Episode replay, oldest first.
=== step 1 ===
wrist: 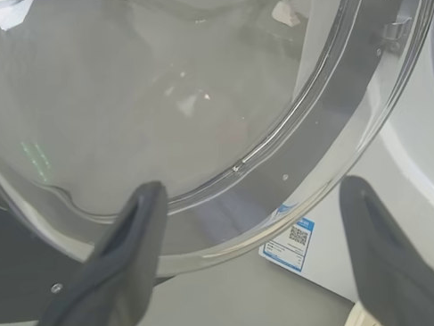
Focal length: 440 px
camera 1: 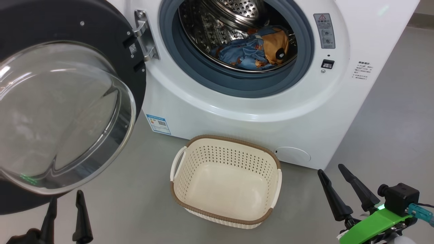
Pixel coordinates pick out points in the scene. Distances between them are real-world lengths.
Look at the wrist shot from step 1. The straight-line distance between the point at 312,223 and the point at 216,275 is 7.1 in.
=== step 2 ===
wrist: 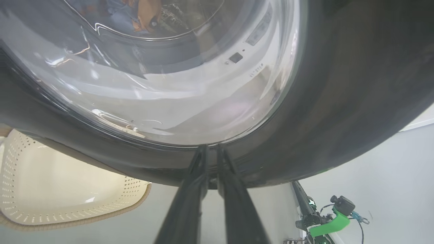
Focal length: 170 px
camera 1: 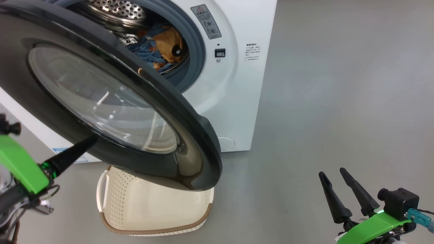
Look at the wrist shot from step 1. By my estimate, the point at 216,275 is 26.4 in from the camera.
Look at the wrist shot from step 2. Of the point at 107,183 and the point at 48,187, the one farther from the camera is the point at 107,183.
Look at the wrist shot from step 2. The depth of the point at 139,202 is 17.9 in.
